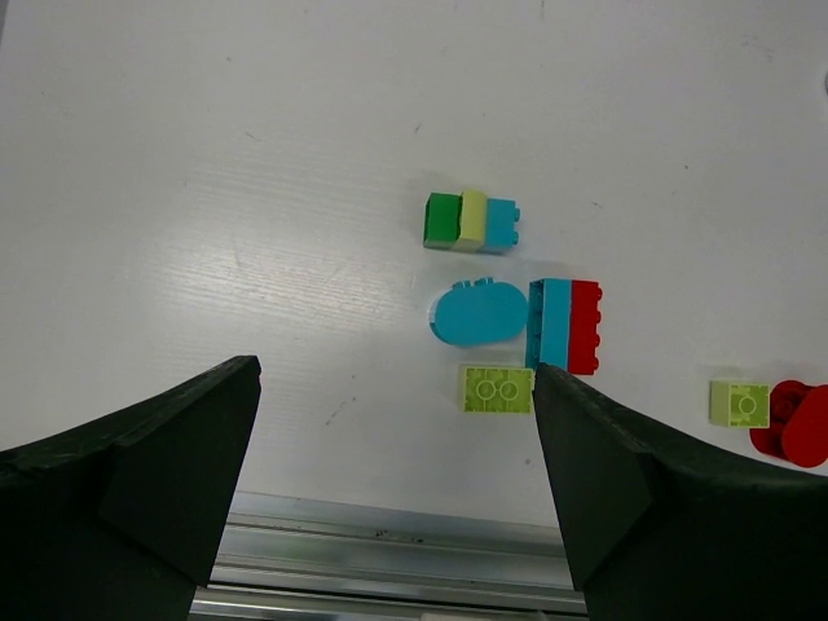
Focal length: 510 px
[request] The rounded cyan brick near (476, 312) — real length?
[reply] 6.5 centimetres
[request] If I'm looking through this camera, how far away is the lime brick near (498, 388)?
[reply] 34.5 centimetres
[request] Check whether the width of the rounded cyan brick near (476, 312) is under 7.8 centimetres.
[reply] Yep
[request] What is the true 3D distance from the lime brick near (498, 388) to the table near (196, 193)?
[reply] 24.7 centimetres
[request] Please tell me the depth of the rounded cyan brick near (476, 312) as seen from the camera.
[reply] 33.3 centimetres
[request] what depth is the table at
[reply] 34.9 centimetres
